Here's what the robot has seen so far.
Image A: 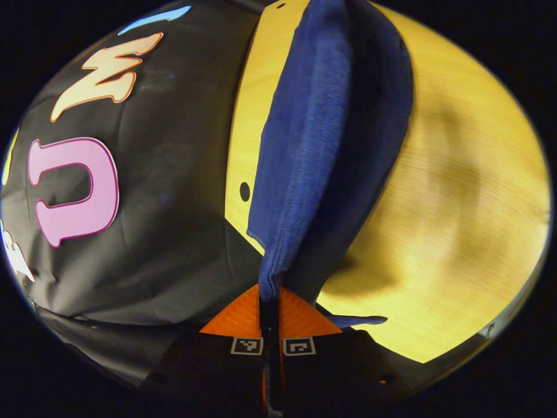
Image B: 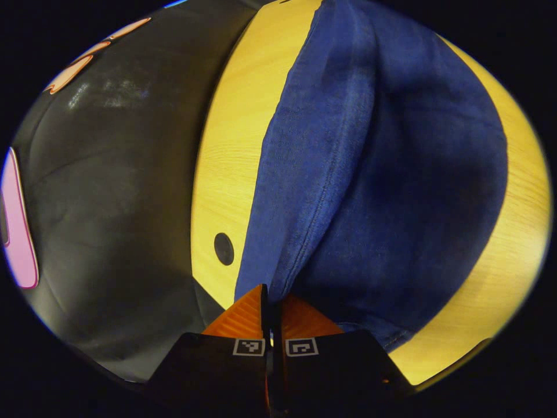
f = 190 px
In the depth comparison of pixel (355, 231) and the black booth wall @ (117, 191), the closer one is pixel (355, 231).
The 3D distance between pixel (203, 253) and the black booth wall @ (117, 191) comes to 250 mm.
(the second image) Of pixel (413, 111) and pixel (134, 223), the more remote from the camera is pixel (134, 223).
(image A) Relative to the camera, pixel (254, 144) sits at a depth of 499 mm.
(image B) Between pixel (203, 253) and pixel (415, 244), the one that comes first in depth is pixel (415, 244).
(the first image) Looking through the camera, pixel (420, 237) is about 176 mm away.
